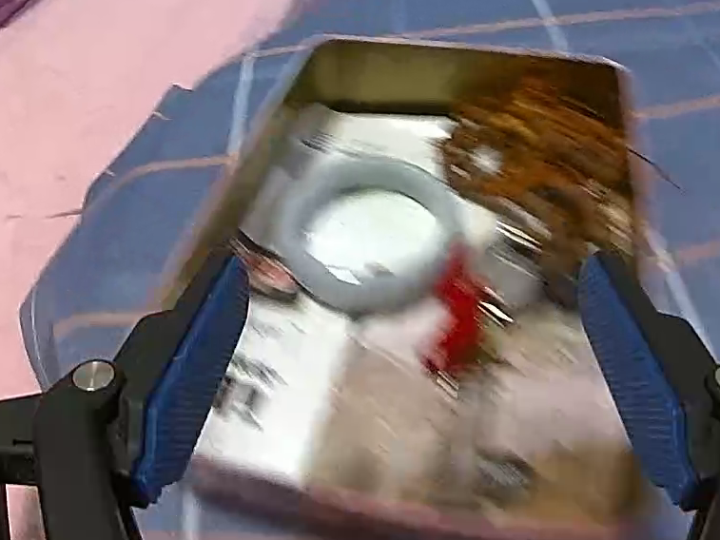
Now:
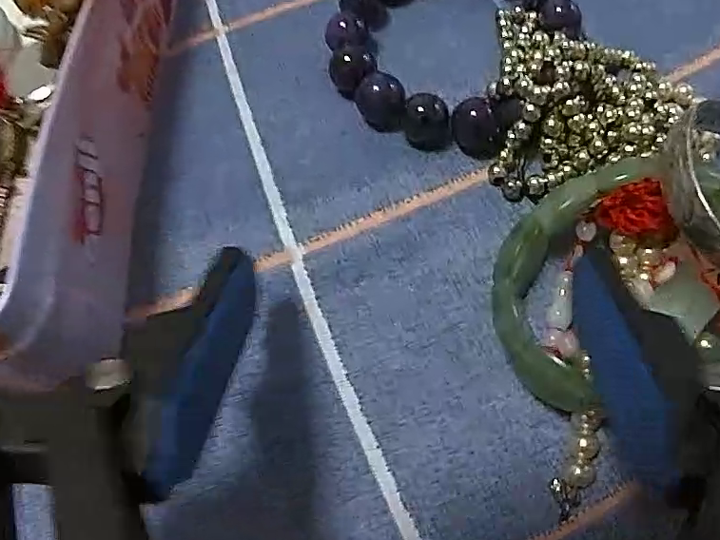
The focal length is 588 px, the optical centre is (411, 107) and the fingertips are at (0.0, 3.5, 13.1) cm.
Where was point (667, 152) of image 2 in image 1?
out of view
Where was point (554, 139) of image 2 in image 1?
out of view
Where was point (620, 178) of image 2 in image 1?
out of view
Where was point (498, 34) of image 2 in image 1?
out of view
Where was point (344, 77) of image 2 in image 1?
out of view
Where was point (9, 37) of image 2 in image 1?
[459, 219]
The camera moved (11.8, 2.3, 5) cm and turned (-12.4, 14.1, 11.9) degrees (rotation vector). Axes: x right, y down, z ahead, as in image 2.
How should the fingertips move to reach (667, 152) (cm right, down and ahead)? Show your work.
Match in image 1: out of view, so can't triangulate
Estimated depth ≈ 12.1 cm
Right of the camera ≈ 5.7 cm
Down from the camera ≈ 1.0 cm
Offset = (right, down, depth) − fingertips = (5.7, 1.0, 12.1) − (0.0, 3.5, 13.1) = (5.7, -2.5, -1.0) cm
Is that point where the fingertips would close? no
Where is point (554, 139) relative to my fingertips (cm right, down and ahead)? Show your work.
Match in image 1: out of view, so can't triangulate
Estimated depth ≈ 14.8 cm
Right of the camera = (x − centre x) × depth / focal length = (554 − 411) × 14.8 / 588 = 3.6 cm
Down from the camera = (y − centre y) × depth / focal length = (139 − 107) × 14.8 / 588 = 0.8 cm
Offset = (right, down, depth) − fingertips = (3.6, 0.8, 14.8) − (0.0, 3.5, 13.1) = (3.6, -2.7, 1.7) cm
Is that point where the fingertips would close? no
